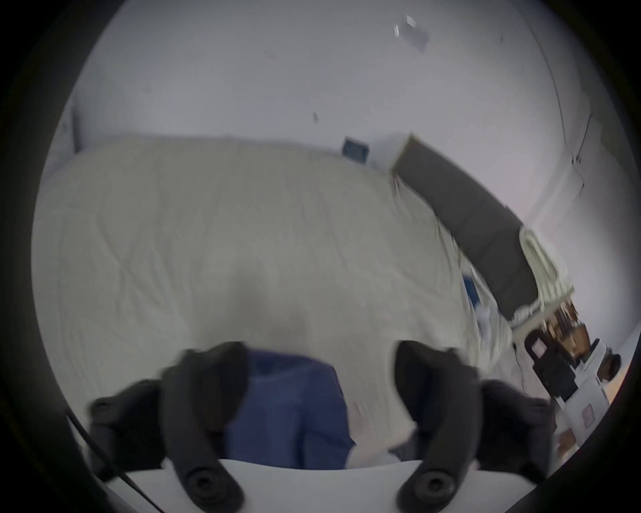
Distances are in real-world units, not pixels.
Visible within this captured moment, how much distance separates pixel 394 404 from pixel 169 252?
18.78 inches

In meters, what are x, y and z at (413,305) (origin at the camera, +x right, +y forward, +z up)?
(0.222, 0.411, -0.116)

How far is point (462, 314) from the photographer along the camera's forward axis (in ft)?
1.479

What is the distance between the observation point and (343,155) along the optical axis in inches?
41.68

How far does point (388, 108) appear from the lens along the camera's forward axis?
0.857 meters

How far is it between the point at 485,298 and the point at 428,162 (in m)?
0.762

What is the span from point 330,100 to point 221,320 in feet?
3.610

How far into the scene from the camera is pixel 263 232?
392 millimetres

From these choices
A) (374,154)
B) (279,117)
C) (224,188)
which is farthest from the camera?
(374,154)

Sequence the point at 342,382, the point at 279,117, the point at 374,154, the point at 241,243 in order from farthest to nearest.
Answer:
the point at 374,154
the point at 279,117
the point at 241,243
the point at 342,382

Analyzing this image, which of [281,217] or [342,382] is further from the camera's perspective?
[281,217]

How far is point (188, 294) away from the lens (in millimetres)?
248

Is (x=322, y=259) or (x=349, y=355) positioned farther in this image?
(x=322, y=259)

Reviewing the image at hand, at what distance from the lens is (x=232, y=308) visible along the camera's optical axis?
266 millimetres

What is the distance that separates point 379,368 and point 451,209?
2.613ft

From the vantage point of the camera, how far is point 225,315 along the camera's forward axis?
0.254 m

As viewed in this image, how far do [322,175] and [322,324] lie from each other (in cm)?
59.7

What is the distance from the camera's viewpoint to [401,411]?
0.232 metres

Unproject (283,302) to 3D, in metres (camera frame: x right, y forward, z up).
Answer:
(-0.063, 0.309, -0.075)

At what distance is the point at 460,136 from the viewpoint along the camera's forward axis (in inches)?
40.04

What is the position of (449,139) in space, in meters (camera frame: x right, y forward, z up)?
(0.975, 1.038, 0.897)

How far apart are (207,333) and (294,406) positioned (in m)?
0.156

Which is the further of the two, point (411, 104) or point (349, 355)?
point (411, 104)
